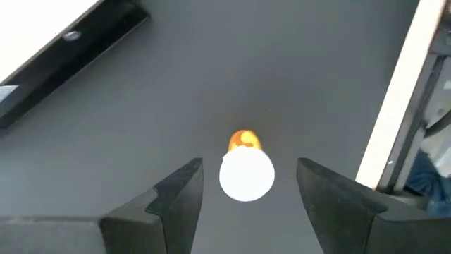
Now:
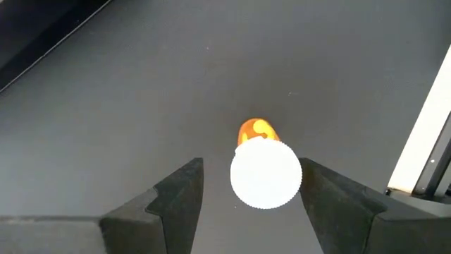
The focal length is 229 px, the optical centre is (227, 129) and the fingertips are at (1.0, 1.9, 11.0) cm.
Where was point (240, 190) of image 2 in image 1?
[228, 189]
